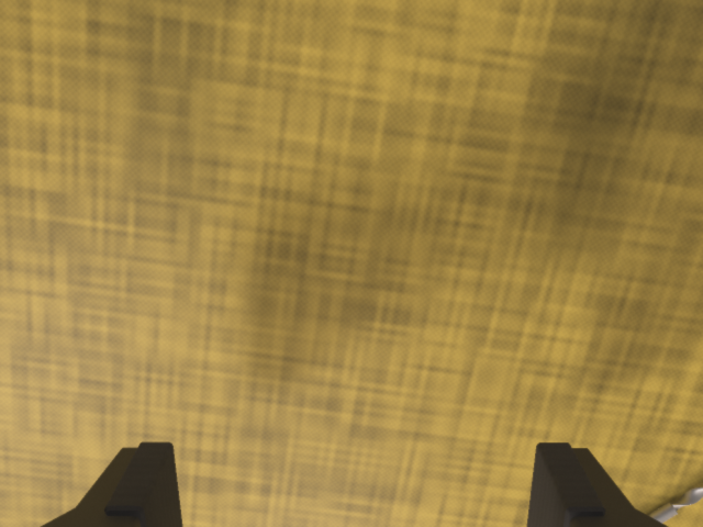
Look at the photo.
Q1. Of pixel (220,414) and pixel (369,55), which has the smaller depth?
Options: pixel (220,414) | pixel (369,55)
A1. pixel (369,55)

Q2. I'd like the distance from the camera to pixel (47,249).
Options: 6.9 cm | 12.9 cm
A2. 12.9 cm

Q3. I'd like the distance from the camera to pixel (111,75).
Options: 17.6 cm | 11.7 cm
A3. 11.7 cm

Q4. Depth reading at pixel (520,26)?
Options: 18.3 cm | 11.4 cm | 7.1 cm
A4. 11.4 cm

Q5. If you stretched a string from pixel (520,26) straight to pixel (47,249), how long would it be?
Options: 10.5 cm | 6.1 cm
A5. 10.5 cm

